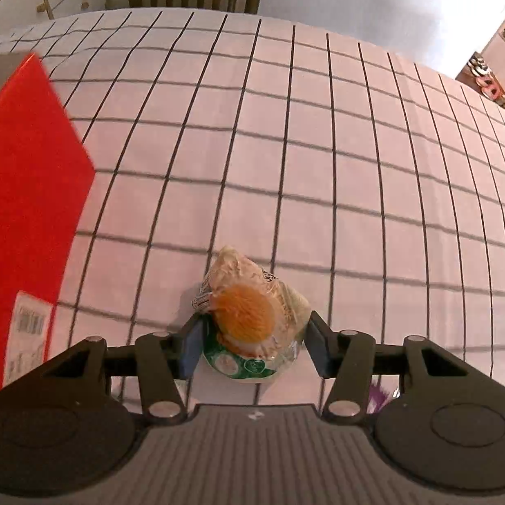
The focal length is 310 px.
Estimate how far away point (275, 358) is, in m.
0.121
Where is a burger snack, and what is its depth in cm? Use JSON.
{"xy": [259, 313], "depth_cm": 11.9}
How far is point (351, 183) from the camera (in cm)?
20.4
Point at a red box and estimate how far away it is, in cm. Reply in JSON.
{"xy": [9, 208], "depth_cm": 9.9}
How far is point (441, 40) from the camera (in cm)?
70.0
